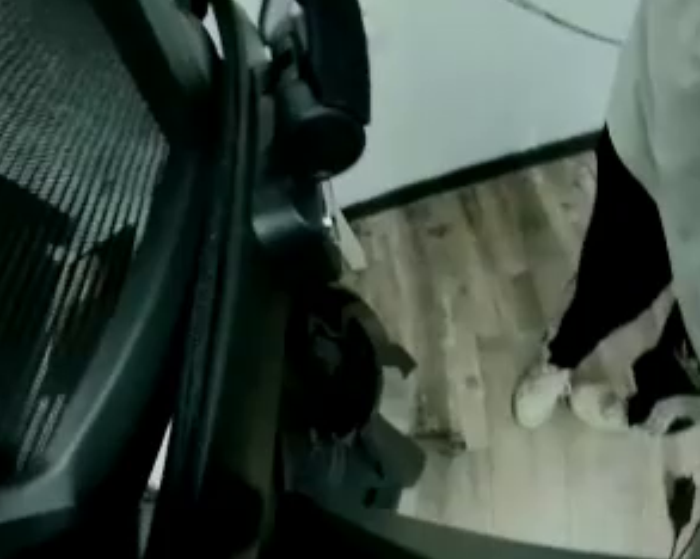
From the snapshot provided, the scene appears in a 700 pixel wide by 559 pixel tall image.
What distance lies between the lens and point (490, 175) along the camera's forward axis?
1222 mm

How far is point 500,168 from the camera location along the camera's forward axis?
120.3cm

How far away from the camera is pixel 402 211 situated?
131.1 cm

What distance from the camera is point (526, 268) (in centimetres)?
108.8

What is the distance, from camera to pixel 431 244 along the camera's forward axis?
1.226m

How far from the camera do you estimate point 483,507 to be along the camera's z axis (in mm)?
849

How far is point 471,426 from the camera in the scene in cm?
96.3

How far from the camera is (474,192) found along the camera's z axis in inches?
48.80

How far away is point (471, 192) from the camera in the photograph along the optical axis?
49.00 inches
